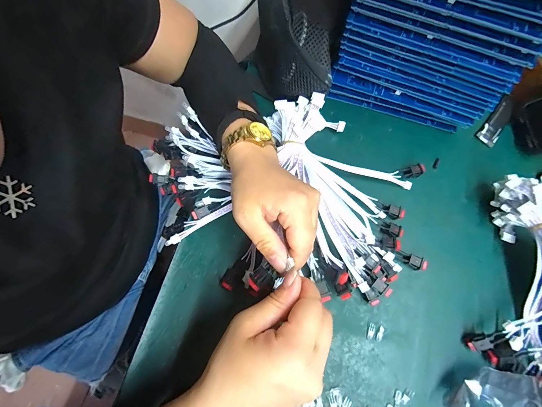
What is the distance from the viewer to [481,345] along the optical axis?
0.875 feet

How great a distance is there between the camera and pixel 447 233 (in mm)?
314

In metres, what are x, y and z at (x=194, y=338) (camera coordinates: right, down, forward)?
(-0.078, 0.137, 0.272)

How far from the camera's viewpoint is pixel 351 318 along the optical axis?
0.929 ft

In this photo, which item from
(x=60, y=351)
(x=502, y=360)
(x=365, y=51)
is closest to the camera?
(x=502, y=360)

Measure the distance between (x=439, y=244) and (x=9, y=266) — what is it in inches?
15.38

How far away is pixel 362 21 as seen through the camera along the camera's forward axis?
0.29 metres

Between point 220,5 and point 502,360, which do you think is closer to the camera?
point 502,360

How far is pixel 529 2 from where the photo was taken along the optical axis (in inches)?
8.97

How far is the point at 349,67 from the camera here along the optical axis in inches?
13.25

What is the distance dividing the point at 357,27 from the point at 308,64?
68 millimetres

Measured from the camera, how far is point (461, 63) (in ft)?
0.95

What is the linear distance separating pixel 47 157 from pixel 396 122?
1.267 ft

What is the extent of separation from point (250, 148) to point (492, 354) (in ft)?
1.04

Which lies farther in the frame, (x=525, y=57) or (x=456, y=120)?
(x=456, y=120)

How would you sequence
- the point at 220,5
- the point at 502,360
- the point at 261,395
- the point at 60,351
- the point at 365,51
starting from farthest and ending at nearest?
the point at 220,5 → the point at 60,351 → the point at 365,51 → the point at 502,360 → the point at 261,395

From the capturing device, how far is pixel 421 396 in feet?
0.85

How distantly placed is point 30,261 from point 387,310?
1.034ft

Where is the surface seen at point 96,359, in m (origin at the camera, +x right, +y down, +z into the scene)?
(-0.234, 0.209, 0.358)

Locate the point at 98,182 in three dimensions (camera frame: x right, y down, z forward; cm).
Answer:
(-14.0, -1.7, 21.7)

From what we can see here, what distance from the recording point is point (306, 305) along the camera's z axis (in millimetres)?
190

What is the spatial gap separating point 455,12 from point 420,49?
0.04 meters

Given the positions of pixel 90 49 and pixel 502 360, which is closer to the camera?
pixel 90 49
